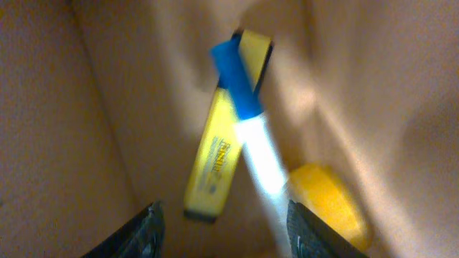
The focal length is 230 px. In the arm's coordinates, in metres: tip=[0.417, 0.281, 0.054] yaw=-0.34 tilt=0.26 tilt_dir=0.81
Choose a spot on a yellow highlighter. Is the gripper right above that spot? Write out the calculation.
Yellow highlighter: at (219, 150)
Going straight down, the gripper lands at: (219, 170)
Error right in the image ≈ 0.001 m
Error up in the image ≈ 0.013 m
Image right, in the arm's axes = (cos(yaw), sin(yaw)) = (cos(-0.34), sin(-0.34)) = (0.943, -0.333)
Image up, in the arm's axes = (-sin(yaw), cos(yaw)) = (0.333, 0.943)
Move = error right × image right + error up × image up = 0.001 × (0.943, -0.333) + 0.013 × (0.333, 0.943) = (0.005, 0.012) m
Target = tip + move = (0.417, 0.281) + (0.005, 0.012) = (0.422, 0.293) m
Distance to move = √(0.005² + 0.012²) = 0.013 m
Lined up (within 0.02 m)? 0.013 < 0.02, so yes
